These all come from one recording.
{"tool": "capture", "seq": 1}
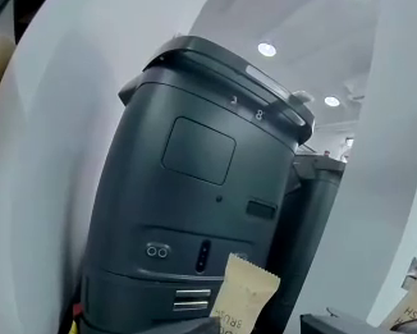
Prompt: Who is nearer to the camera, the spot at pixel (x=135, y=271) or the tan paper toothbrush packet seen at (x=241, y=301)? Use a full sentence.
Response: Depth-wise, of the spot at pixel (x=135, y=271) and the tan paper toothbrush packet seen at (x=241, y=301), the nearer is the tan paper toothbrush packet seen at (x=241, y=301).

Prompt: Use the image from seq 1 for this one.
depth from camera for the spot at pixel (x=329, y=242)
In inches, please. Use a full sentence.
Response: The spot at pixel (x=329, y=242) sits 18.9 in from the camera.

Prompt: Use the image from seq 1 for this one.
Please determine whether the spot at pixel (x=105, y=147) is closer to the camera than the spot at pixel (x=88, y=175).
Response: no

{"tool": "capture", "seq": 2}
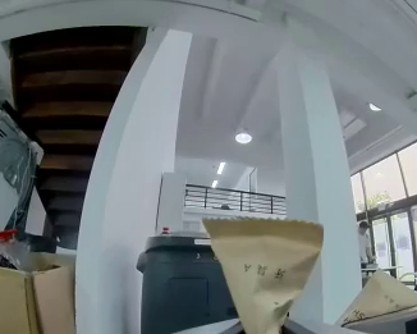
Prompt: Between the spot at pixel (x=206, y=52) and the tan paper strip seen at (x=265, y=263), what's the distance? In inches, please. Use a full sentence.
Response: In the real scene, the spot at pixel (x=206, y=52) and the tan paper strip seen at (x=265, y=263) are separated by 185.7 in, point to point.

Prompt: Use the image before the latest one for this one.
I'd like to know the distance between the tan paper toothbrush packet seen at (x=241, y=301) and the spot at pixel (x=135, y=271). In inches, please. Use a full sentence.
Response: The vector from the tan paper toothbrush packet seen at (x=241, y=301) to the spot at pixel (x=135, y=271) has a length of 15.1 in.

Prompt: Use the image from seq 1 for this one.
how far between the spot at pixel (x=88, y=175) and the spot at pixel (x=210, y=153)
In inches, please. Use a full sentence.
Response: The direct distance between the spot at pixel (x=88, y=175) and the spot at pixel (x=210, y=153) works out to 21.1 in.

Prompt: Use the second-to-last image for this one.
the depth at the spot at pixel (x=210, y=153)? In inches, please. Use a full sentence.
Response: From the lens, the spot at pixel (x=210, y=153) is about 18.8 in away.

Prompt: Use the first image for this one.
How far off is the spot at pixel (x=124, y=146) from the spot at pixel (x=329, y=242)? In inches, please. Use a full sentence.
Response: distance from the spot at pixel (x=329, y=242) to the spot at pixel (x=124, y=146) is roughly 24.3 in

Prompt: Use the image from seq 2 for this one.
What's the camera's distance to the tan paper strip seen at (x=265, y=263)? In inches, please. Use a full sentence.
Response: The camera depth at the tan paper strip seen at (x=265, y=263) is 2.7 in.

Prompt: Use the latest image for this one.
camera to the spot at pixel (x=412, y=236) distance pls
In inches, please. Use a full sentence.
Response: Relative to the camera, the spot at pixel (x=412, y=236) sits at a depth of 129.1 in.

